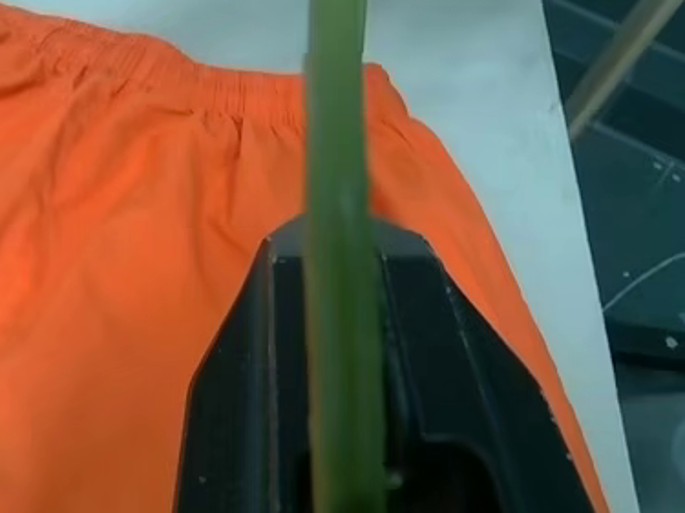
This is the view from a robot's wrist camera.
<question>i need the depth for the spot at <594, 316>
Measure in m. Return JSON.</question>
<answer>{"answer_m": 0.317}</answer>
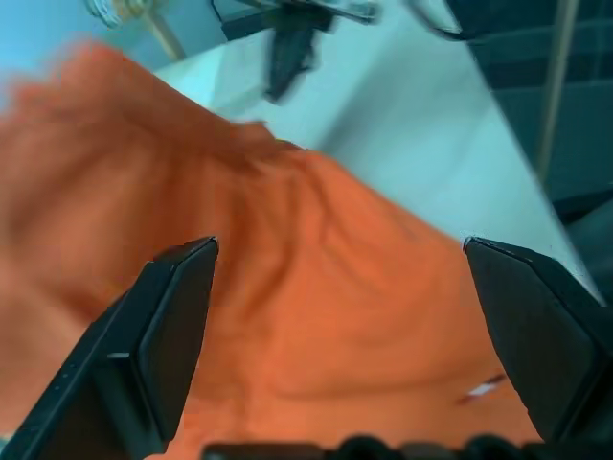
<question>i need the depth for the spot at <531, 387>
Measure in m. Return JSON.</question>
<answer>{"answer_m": 0.076}</answer>
